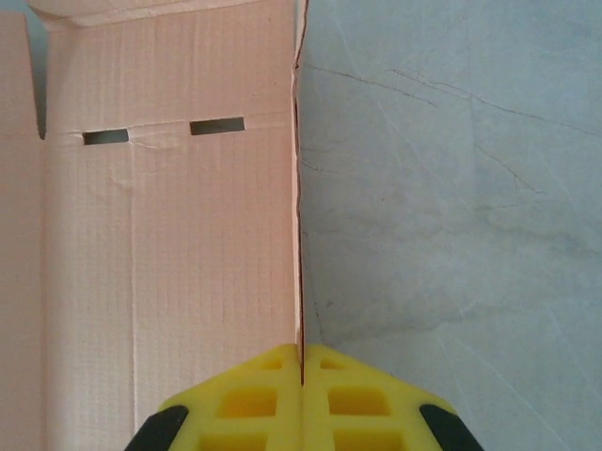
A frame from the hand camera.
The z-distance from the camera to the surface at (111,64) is 5.2 inches.
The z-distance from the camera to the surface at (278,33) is 4.8 inches.
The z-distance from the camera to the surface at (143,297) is 5.1 inches.
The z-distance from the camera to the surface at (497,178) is 5.1 inches.
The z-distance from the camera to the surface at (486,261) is 5.0 inches.
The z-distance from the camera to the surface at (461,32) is 5.2 inches.
